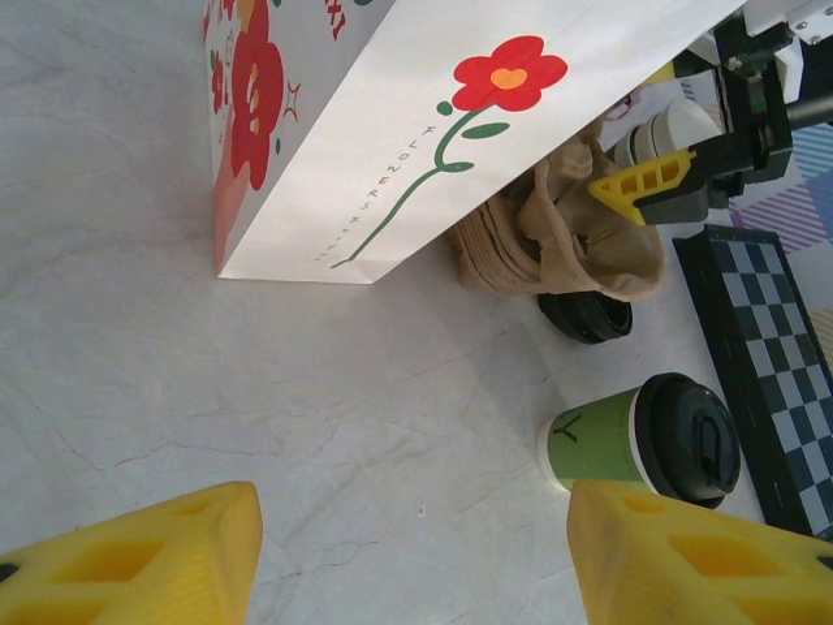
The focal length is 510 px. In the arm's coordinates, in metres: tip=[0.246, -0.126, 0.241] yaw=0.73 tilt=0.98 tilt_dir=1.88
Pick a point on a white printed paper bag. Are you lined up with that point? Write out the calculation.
White printed paper bag: at (371, 117)
Spot straight below the gripper: (191, 524)
Gap right in the image ~ 0.013 m
Gap up in the image ~ 0.140 m
Image right, in the arm's axes = (cos(yaw), sin(yaw)) = (cos(0.73), sin(0.73)) = (0.745, 0.667)
Image up, in the arm's axes = (-sin(yaw), cos(yaw)) = (-0.667, 0.745)
Move = gap right * image right + gap up * image up = 0.013 * (0.745, 0.667) + 0.140 * (-0.667, 0.745) = (-0.084, 0.113) m
Target = tip + move = (0.246, -0.126) + (-0.084, 0.113) = (0.162, -0.013) m
Length of the move = sqrt((-0.084)**2 + 0.113**2) = 0.141 m
Lined up (within 0.02 m)? 0.141 >= 0.02, so no
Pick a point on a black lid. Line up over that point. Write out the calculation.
Black lid: at (686, 436)
Spot straight below the gripper: (191, 524)
Gap right in the image ~ 0.254 m
Gap up in the image ~ 0.049 m
Image right, in the arm's axes = (cos(yaw), sin(yaw)) = (cos(0.73), sin(0.73)) = (0.745, 0.667)
Image up, in the arm's axes = (-sin(yaw), cos(yaw)) = (-0.667, 0.745)
Move = gap right * image right + gap up * image up = 0.254 * (0.745, 0.667) + 0.049 * (-0.667, 0.745) = (0.157, 0.206) m
Target = tip + move = (0.246, -0.126) + (0.157, 0.206) = (0.403, 0.080) m
Length of the move = sqrt(0.157**2 + 0.206**2) = 0.259 m
Lined up already (within 0.02 m)? 0.259 >= 0.02, so no
